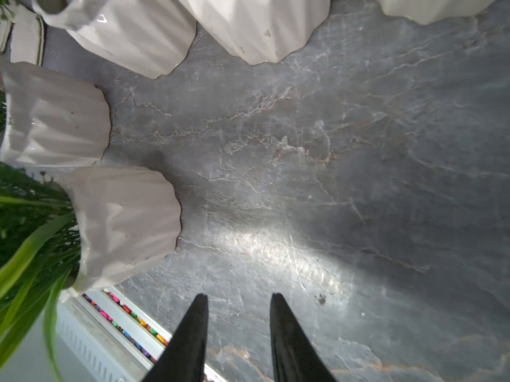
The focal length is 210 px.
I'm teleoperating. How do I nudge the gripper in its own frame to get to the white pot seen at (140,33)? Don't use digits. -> left seven centimetres, up eleven centimetres, forward eleven centimetres
